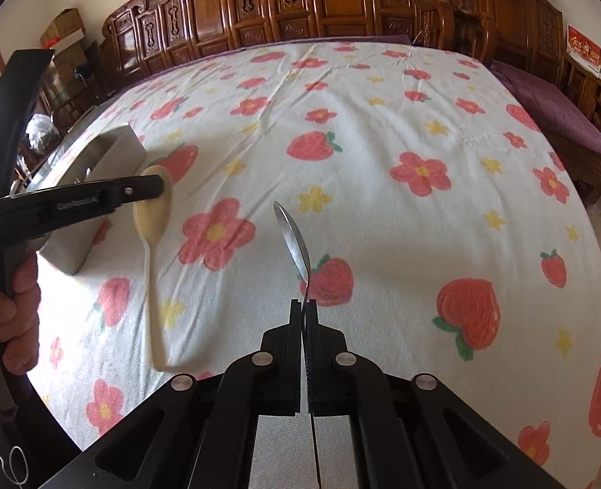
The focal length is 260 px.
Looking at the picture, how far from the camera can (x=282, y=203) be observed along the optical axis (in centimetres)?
20.5

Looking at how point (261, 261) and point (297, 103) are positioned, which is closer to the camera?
point (261, 261)

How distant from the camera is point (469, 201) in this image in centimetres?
17.8

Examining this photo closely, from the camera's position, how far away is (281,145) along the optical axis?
24.9cm

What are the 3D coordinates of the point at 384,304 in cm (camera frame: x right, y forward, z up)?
(5.1, 14.8, -3.6)

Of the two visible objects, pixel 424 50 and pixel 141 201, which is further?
pixel 424 50

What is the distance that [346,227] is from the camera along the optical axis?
7.20 inches

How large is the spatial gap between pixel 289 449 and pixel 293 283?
0.344ft

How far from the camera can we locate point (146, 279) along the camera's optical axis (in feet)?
0.613

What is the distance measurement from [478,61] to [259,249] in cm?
64.9

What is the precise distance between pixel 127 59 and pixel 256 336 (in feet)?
6.639

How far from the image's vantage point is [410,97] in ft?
0.909

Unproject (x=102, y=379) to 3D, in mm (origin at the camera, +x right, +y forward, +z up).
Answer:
(-163, 141, -111)

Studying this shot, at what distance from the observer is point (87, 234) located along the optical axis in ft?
0.712

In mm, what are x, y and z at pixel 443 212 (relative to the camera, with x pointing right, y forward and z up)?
(111, 176, 25)

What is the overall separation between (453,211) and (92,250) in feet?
1.183

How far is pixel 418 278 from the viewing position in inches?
6.01

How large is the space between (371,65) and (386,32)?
82.3 cm

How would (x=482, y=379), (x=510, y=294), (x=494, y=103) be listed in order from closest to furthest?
(x=482, y=379) < (x=510, y=294) < (x=494, y=103)

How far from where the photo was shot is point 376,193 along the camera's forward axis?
19.5cm

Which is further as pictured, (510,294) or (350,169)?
(350,169)

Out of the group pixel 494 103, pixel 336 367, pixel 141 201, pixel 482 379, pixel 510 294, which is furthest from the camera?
pixel 494 103

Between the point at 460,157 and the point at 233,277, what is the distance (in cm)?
23.3
